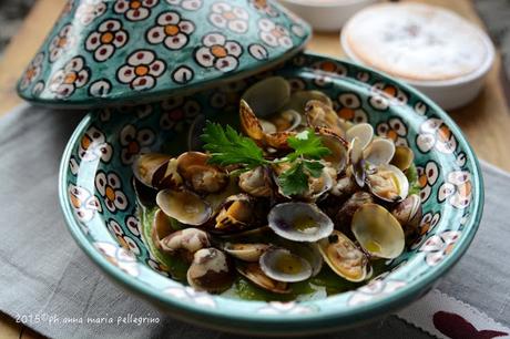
### Quick check: width of the pile of clam at x=275, y=218 (m)? Answer in a sentence.
I'd put it at 0.152 m.

### The parsley sprig at x=254, y=155 and the white ceramic bowl at x=439, y=88: which one is nearer to the camera? Answer in a sentence.
The parsley sprig sits closer.

### Work out how long the white ceramic bowl at x=439, y=88 is. I need it in m. Answer in a sentence.
I'd guess 0.108 m.

